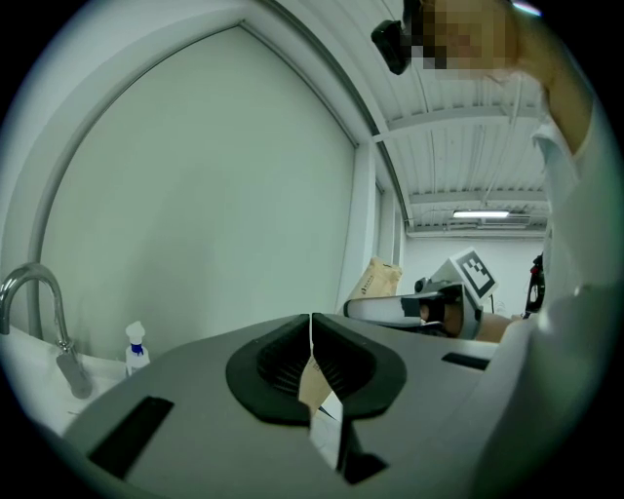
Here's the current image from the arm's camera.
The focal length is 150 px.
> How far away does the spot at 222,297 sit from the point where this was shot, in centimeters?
45.9
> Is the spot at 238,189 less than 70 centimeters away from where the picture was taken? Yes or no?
Yes.
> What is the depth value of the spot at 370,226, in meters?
1.167
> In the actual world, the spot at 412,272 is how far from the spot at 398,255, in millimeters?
1259
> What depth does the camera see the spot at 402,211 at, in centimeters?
261.0
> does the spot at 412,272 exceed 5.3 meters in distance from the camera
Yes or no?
No.
